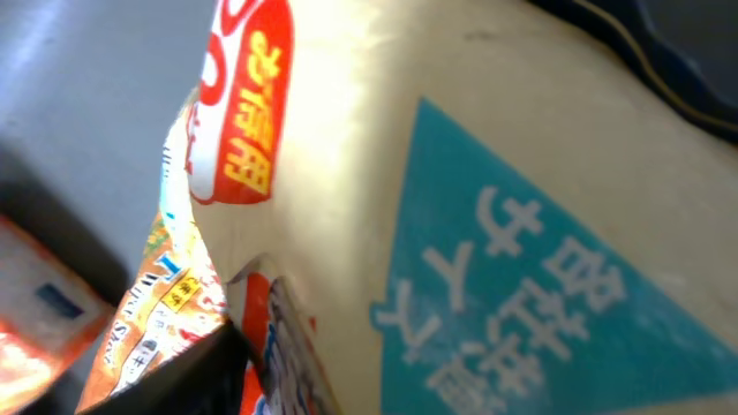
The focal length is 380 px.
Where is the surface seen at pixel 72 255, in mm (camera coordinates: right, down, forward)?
(-92, 14, 114)

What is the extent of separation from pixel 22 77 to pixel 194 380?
0.091 meters

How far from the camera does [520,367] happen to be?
0.059 m

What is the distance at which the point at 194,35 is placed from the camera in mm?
93

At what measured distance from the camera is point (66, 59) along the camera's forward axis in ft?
0.309

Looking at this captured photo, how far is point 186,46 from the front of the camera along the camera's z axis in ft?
0.306

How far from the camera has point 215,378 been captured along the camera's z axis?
7.9 centimetres

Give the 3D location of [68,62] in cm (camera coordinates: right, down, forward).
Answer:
(-7.7, -3.7, 9.4)

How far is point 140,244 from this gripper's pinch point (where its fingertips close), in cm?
7.5

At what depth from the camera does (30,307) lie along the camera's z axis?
0.333ft

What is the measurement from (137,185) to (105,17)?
0.140 feet

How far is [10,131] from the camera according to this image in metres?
0.101

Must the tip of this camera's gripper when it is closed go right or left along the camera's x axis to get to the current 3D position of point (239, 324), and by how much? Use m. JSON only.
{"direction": "left", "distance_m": 0.029}

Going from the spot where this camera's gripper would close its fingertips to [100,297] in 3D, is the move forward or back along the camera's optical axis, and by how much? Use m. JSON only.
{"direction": "forward", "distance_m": 0.021}

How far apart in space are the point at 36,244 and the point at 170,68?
0.224 ft

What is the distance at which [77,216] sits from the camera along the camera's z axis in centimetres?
10.9

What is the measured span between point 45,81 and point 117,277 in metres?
0.058

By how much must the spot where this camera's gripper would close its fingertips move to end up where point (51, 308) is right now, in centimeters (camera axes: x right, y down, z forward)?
(-9.0, -0.5, 0.9)

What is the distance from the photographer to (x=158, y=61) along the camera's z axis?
0.307ft

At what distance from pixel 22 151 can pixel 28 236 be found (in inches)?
1.00

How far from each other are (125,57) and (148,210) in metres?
0.042

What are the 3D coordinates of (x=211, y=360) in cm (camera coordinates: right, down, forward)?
(-3.3, 3.2, 7.7)
